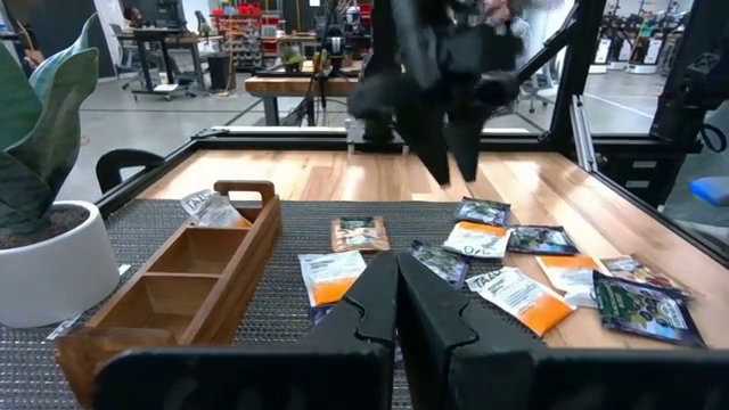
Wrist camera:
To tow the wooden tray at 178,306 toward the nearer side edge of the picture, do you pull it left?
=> yes
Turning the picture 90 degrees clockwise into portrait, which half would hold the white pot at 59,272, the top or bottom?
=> top
